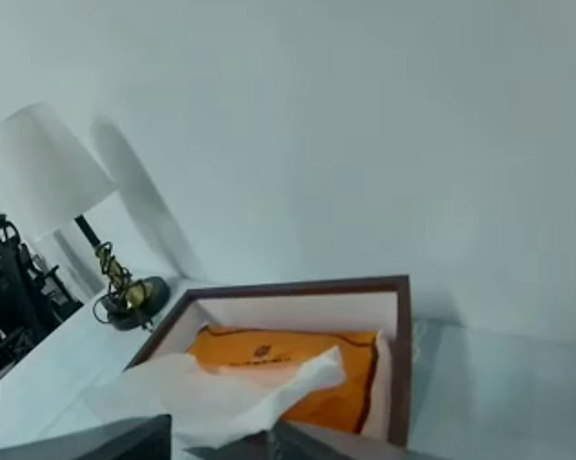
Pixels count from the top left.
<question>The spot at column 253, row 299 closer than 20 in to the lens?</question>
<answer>Yep</answer>
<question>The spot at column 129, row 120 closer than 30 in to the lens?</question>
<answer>Yep</answer>
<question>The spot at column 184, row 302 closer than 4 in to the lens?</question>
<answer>Nope</answer>
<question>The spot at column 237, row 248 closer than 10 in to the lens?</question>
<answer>Nope</answer>
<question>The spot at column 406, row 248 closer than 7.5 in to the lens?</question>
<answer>Nope</answer>
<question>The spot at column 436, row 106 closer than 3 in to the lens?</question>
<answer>Nope</answer>
